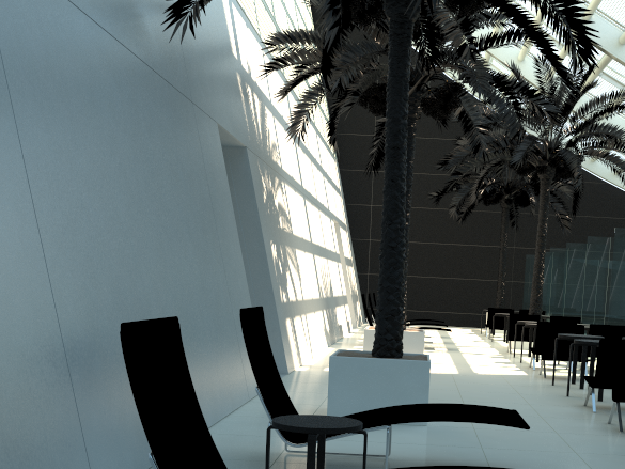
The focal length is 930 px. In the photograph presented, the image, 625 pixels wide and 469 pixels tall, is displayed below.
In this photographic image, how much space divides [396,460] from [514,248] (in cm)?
2754

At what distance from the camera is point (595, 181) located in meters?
33.6

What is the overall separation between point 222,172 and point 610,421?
5392 mm

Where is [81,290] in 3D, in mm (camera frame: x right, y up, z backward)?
(-1426, -358, -5986)

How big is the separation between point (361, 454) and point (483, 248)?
89.8ft

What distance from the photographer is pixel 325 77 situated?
450 inches

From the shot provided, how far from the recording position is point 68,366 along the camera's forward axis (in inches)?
216

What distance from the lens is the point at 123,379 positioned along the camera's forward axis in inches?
251

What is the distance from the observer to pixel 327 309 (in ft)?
69.0

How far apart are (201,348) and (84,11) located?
9.85 feet

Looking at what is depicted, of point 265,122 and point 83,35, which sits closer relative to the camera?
point 83,35

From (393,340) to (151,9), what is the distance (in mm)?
3930

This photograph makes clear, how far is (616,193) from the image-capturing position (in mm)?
33474

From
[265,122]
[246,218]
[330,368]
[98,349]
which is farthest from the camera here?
[265,122]

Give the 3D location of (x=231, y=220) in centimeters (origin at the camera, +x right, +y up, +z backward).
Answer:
(-96, 14, -1150)

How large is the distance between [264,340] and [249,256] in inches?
260

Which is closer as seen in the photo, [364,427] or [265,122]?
[364,427]

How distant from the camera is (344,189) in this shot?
113 feet

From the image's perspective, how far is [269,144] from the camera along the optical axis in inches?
648

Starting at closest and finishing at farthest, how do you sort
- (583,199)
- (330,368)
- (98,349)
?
(98,349) < (330,368) < (583,199)

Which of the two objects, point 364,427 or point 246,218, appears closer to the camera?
point 364,427

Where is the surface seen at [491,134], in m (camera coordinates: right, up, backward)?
(4.41, 2.44, -23.35)

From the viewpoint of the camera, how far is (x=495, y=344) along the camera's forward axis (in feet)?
77.7
